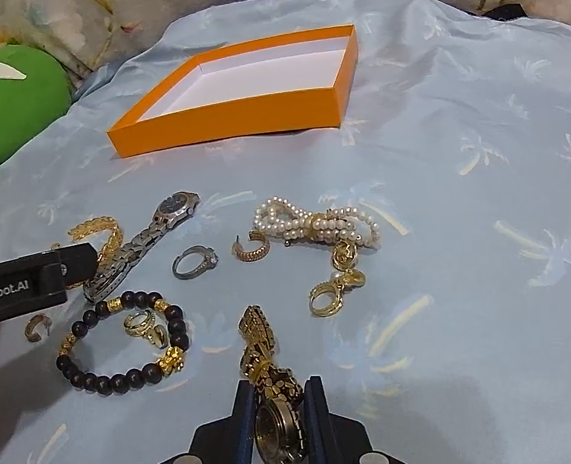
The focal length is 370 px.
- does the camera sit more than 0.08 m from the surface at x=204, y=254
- yes
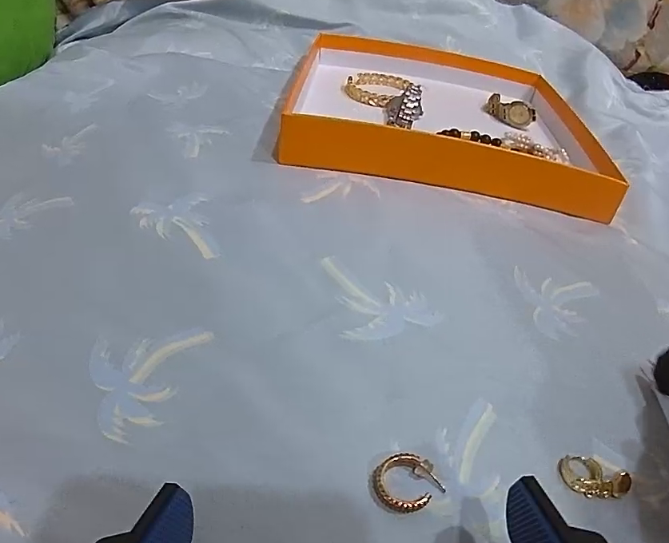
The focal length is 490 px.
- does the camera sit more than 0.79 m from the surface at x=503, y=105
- no
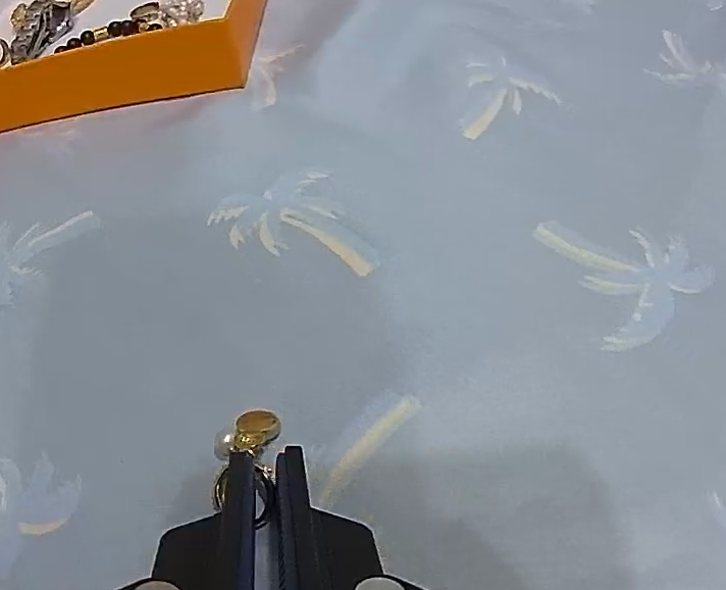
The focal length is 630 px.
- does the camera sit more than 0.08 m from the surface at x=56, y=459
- yes
